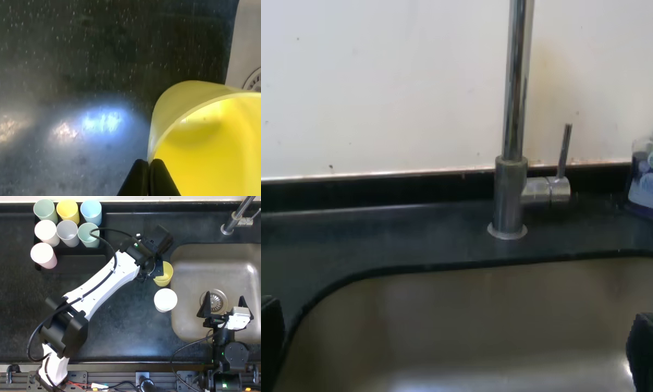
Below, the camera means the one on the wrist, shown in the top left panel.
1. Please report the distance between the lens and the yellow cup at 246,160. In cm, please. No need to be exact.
roughly 14 cm
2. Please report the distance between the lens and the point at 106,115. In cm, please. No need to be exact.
roughly 17 cm
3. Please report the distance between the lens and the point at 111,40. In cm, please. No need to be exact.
roughly 16 cm
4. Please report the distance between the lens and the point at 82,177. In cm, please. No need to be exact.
roughly 18 cm
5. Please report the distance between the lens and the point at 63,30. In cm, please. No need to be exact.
roughly 15 cm
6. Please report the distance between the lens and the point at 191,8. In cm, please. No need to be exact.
roughly 16 cm
